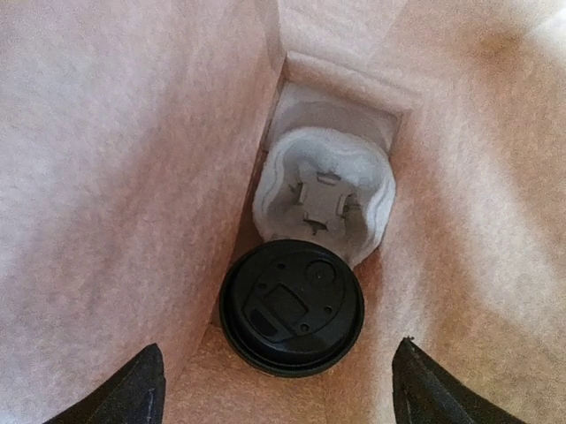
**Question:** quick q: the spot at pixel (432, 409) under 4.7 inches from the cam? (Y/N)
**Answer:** Y.

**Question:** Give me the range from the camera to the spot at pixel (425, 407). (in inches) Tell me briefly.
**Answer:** I'd say 2.8 inches.

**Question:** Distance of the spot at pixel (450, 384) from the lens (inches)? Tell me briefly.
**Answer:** The spot at pixel (450, 384) sits about 2.5 inches away.

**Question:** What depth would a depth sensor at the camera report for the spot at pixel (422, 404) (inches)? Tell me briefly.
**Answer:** Roughly 2.8 inches.

